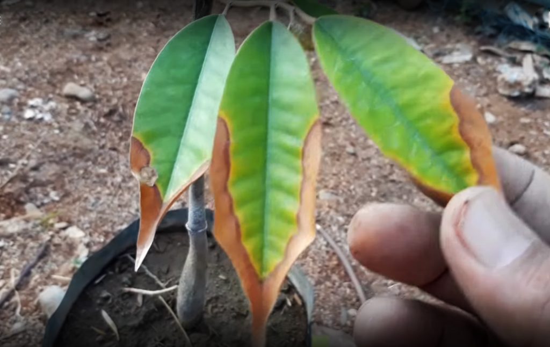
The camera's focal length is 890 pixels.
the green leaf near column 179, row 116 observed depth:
305 millimeters
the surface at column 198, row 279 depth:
437 millimeters
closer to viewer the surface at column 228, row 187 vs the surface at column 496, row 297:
the surface at column 228, row 187
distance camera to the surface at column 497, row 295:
328 millimeters
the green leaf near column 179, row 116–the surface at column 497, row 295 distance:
134 millimeters
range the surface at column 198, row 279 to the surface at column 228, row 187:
161 millimeters
